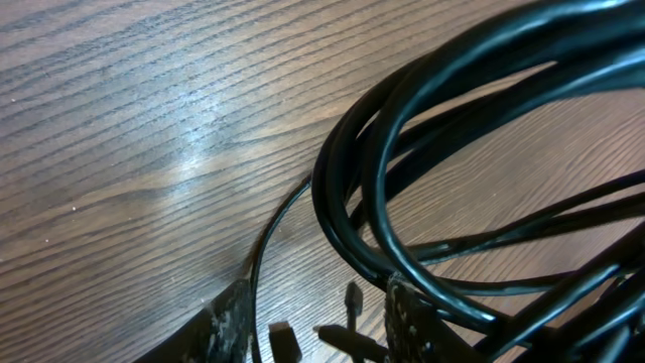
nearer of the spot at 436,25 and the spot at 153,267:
spot at 153,267
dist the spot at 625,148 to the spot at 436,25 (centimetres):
38.7
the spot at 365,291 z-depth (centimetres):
26.0
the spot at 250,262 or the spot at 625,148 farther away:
spot at 625,148
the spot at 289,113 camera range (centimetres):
22.5
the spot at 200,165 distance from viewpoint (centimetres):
19.9
